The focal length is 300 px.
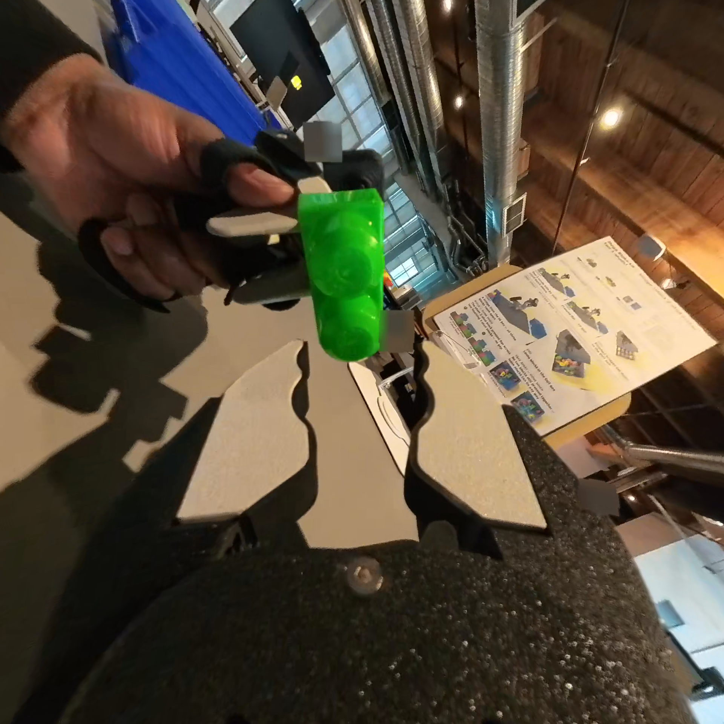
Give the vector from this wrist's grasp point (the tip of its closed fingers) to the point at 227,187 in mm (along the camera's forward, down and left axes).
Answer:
(3, -73, 64)

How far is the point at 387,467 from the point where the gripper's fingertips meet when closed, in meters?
0.32

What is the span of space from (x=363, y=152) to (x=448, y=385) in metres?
0.21

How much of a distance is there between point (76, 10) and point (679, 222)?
13.546 ft

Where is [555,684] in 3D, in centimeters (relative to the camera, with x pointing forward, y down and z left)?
(3.8, 4.1, -2.5)

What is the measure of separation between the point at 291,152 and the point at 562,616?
18.9 cm

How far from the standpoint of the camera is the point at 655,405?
14.186 ft

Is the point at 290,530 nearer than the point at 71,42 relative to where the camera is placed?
Yes

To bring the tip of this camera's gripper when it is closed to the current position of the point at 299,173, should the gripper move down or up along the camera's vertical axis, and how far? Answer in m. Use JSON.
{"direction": "up", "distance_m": 0.082}

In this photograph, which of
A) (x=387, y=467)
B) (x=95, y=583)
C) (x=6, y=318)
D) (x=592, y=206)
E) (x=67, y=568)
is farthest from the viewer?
(x=592, y=206)

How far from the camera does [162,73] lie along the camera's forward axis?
397 millimetres

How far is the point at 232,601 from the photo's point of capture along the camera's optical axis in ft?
0.15

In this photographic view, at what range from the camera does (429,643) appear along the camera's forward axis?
0.137ft

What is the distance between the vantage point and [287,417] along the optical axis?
0.08 meters

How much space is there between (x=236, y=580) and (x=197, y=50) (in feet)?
1.93

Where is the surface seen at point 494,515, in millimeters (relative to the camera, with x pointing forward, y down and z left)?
(61, 31, -27)

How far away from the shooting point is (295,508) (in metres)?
0.07

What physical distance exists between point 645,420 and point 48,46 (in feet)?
22.29

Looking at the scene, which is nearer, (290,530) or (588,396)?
(290,530)

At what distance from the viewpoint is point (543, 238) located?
4.87m

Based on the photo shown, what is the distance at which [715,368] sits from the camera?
3247 millimetres

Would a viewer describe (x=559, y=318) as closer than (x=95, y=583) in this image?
No

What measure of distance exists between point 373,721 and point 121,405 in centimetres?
17.6

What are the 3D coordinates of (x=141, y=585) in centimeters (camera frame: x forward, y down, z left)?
(5.0, 3.7, 3.6)

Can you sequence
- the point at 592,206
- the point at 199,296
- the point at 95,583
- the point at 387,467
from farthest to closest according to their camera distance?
the point at 592,206
the point at 387,467
the point at 199,296
the point at 95,583

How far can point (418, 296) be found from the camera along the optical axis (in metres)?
4.42

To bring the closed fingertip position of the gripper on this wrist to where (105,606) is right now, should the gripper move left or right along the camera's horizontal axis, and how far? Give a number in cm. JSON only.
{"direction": "left", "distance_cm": 4.0}
